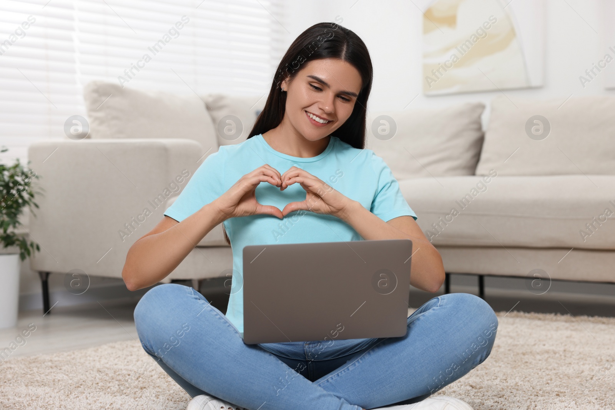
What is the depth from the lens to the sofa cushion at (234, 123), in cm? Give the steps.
Opposite edges: (202, 98), (265, 98)
Actual size across the line of sight ≈ 32.6 cm
Apparent size = 265 - 202 = 63 px
Focal length ≈ 600 px
Distance = focal length × actual size / apparent size = 600 × 32.6 / 63 = 310.5 cm
